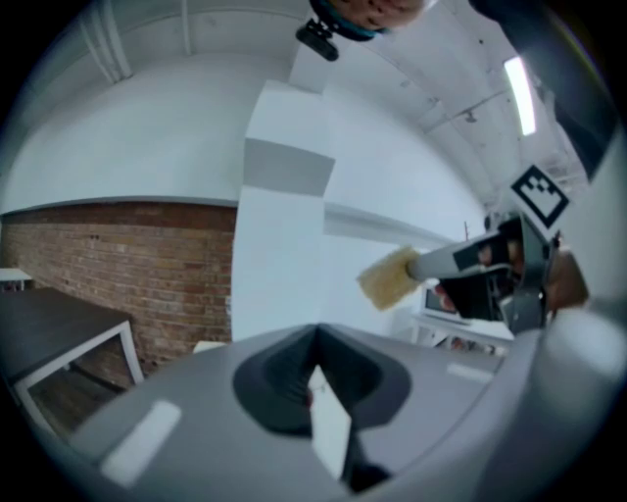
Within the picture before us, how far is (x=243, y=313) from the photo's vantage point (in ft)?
1.858

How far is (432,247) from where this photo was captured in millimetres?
1414

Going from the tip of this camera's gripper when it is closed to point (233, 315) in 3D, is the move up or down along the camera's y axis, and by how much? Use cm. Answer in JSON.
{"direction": "down", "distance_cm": 22.2}

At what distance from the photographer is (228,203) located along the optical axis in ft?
2.159

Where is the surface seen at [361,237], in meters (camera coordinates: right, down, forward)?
(0.331, -0.092, 1.030)

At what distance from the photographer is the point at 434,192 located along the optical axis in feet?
4.421

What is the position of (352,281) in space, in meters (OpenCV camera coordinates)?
(0.252, 0.213, 0.969)

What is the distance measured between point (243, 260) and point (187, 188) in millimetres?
461

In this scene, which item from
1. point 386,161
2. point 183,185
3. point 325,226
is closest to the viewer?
point 183,185

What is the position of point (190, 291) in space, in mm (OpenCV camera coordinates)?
(-664, 220, 635)

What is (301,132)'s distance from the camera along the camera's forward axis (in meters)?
0.557

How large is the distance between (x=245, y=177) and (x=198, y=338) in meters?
0.881

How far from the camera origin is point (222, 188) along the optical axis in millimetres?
616

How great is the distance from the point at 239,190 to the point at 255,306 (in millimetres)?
549

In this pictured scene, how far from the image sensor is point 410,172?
1181mm

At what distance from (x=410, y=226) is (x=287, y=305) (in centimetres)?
115.0

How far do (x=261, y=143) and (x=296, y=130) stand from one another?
17.7 centimetres

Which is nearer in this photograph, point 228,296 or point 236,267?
point 236,267

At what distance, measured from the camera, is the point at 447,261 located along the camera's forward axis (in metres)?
0.111

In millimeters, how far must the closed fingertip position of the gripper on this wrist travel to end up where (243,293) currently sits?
573

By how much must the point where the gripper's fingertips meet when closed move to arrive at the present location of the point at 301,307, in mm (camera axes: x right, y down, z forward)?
(-72, 212, 549)

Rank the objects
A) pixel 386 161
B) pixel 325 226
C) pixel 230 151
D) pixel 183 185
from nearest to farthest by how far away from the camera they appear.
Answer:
pixel 183 185 → pixel 230 151 → pixel 325 226 → pixel 386 161

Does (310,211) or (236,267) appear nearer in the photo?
(236,267)

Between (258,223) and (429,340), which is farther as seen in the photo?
(429,340)

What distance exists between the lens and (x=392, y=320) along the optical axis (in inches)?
43.01

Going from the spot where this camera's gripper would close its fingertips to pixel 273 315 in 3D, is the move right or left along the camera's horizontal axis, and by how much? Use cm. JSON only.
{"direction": "left", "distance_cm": 19.0}

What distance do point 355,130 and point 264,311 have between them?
4.490 ft
